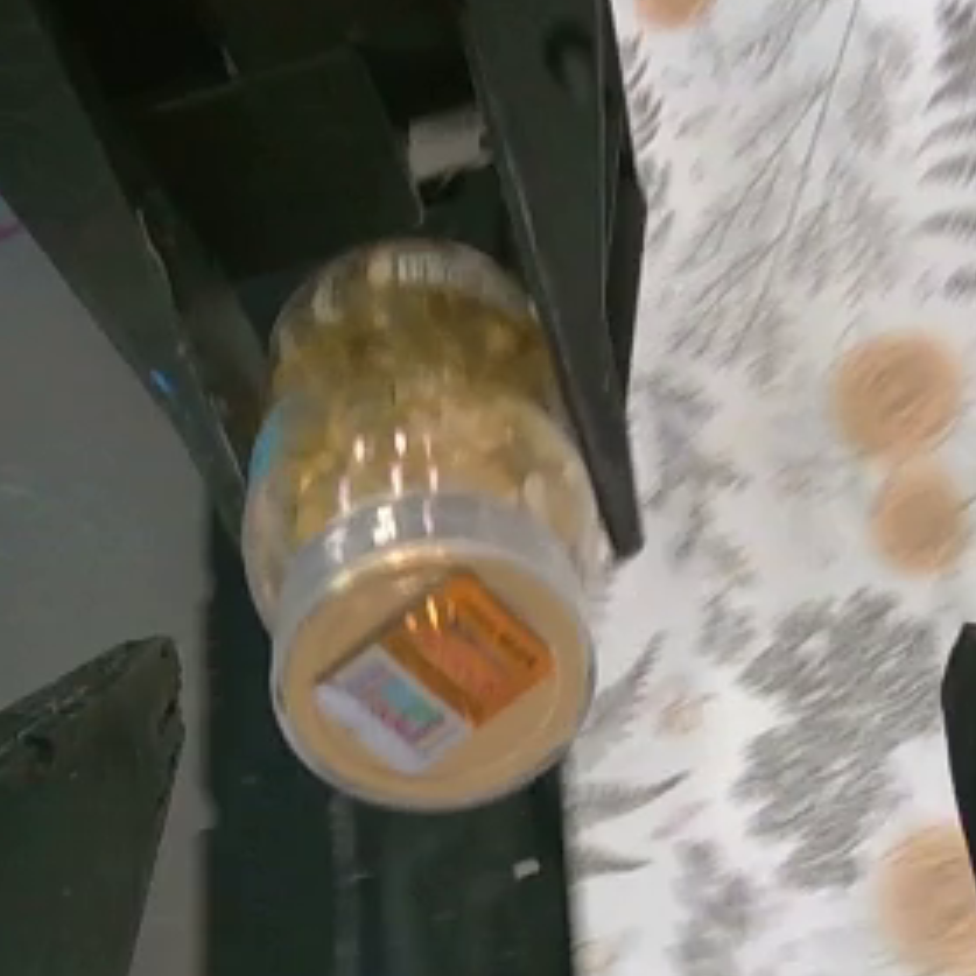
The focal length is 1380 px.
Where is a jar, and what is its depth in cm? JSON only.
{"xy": [418, 512], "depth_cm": 16.7}
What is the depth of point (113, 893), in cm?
12.7
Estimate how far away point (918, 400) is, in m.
0.414
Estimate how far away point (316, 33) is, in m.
0.216
